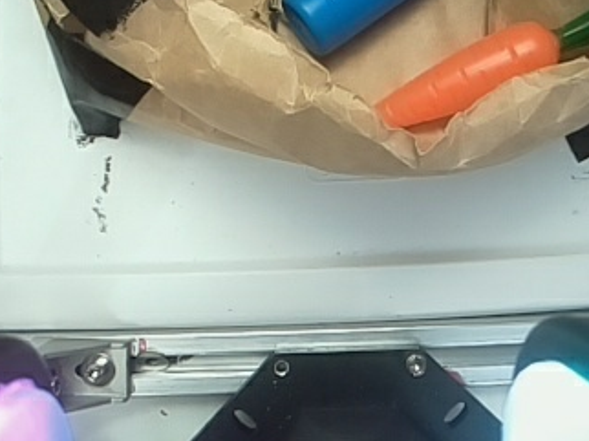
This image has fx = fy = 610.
Operator: Does the photo show an orange carrot? Reply YES or NO.
Robot: YES.
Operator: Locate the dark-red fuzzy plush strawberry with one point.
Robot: I can't tell, because I don't see any dark-red fuzzy plush strawberry.
Operator: Compute the depth of the brown paper nest at (260, 90) in camera coordinates. Answer in centimetres.
Robot: Maybe 16.7 cm.
Operator: How far does pixel (79, 392) lie from the point of view of this shot in centimetres?
Robot: Close to 28.7 cm.
